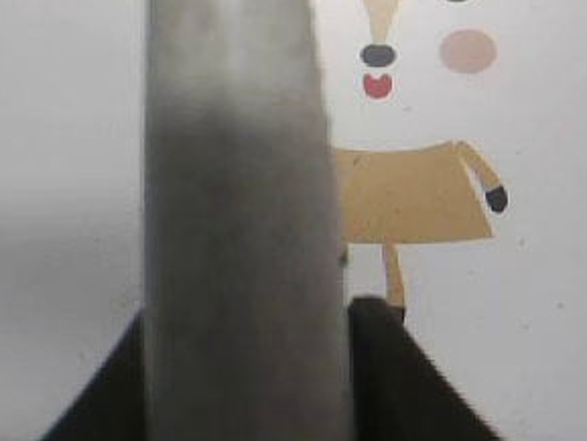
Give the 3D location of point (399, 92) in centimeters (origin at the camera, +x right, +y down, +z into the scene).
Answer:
(2.6, -3.2, 24.5)

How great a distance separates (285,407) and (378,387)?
0.052ft

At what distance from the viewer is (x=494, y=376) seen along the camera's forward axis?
257 millimetres

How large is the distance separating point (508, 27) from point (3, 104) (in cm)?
12.5

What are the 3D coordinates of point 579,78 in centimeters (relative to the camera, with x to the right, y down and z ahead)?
(7.1, -3.5, 24.6)

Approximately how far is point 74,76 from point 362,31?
71mm

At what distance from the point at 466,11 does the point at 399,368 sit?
161 mm

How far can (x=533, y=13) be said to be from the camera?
243mm

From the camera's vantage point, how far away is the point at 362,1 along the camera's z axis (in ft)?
0.790

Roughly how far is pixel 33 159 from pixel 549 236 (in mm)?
130

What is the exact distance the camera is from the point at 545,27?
9.60 inches

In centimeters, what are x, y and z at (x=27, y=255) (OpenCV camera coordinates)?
(-6.6, 0.8, 24.7)

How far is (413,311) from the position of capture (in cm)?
25.3

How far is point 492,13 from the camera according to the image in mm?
243

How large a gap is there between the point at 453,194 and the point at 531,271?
2.8 centimetres

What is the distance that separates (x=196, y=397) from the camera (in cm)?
8.2

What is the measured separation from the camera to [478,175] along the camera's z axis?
24.9 cm

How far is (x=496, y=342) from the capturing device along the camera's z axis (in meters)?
0.256
